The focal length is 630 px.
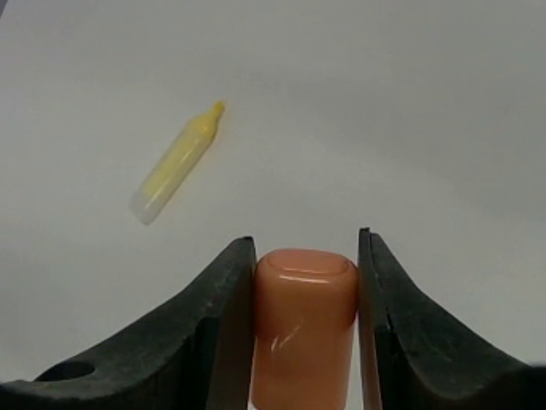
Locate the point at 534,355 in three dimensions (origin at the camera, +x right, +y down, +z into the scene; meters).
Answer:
(0.132, 0.076, 0.309)

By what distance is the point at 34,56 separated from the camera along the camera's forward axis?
23.47 inches

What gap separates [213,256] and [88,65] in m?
0.23

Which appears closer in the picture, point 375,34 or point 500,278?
point 500,278

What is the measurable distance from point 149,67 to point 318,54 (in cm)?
15.5

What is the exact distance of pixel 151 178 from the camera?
0.47 m

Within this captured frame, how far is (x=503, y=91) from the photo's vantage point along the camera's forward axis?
345mm

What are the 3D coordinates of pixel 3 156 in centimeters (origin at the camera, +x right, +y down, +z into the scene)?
(-24.1, -4.4, 58.5)

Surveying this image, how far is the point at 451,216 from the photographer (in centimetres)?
34.8

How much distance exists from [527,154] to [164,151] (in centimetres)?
26.6

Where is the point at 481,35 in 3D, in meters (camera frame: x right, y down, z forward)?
(0.124, -0.101, 0.360)

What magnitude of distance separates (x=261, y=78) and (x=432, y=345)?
37.8 centimetres

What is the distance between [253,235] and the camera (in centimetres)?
41.9

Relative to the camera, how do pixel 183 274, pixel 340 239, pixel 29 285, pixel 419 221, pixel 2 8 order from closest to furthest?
pixel 419 221 → pixel 340 239 → pixel 183 274 → pixel 29 285 → pixel 2 8

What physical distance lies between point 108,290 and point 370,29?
0.874 feet

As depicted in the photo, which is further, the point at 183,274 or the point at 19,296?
the point at 19,296

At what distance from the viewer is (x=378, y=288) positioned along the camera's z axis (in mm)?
107

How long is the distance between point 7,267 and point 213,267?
473 millimetres

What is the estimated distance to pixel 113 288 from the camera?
0.48 m

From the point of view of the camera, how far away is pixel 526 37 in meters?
0.34

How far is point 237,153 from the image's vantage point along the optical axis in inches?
17.36

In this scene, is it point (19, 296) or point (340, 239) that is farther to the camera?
point (19, 296)

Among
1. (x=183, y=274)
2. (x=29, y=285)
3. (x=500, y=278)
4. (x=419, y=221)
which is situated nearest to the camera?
(x=500, y=278)
